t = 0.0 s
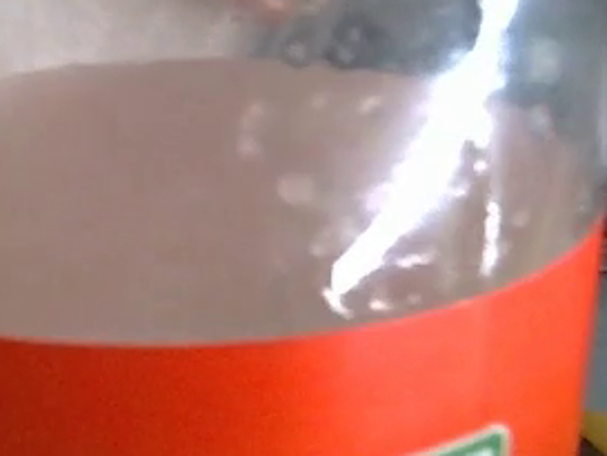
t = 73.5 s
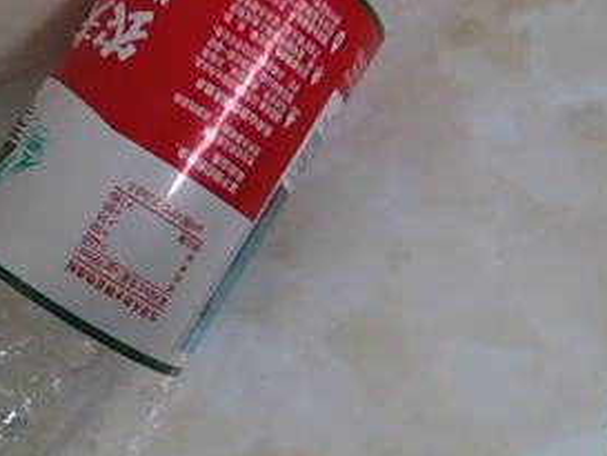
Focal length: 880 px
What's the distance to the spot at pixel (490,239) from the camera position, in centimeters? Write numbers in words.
Twenty-four centimetres
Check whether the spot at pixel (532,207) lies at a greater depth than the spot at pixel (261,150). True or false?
True
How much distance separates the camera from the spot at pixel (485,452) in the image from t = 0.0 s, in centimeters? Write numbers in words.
Seven centimetres
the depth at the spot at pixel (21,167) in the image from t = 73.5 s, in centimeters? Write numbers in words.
Eighteen centimetres
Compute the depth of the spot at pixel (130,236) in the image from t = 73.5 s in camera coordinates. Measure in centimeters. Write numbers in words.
Seventeen centimetres
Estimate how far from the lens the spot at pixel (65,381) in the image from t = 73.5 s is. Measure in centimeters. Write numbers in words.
Eighteen centimetres
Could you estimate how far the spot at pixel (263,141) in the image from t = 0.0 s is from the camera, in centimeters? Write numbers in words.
Six centimetres
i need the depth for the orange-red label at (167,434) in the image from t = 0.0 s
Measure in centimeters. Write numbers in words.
Six centimetres
